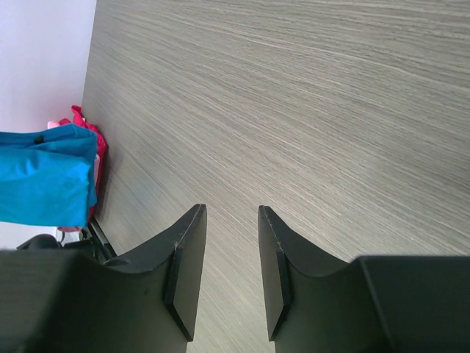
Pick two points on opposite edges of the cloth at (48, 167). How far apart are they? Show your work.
True span ≈ 20.1 cm
Edge pixels: (48, 129), (48, 226)
Apparent span = 226 - 129 = 97 px
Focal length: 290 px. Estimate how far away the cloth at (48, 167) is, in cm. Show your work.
Depth = focal length × true span / apparent span = 290 × 20.1 / 97 = 60.1 cm
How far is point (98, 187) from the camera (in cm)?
68.1
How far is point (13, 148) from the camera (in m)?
0.507
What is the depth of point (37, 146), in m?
0.529
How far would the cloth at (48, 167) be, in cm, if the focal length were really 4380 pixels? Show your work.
Depth = focal length × true span / apparent span = 4380 × 20.1 / 97 = 907.6 cm
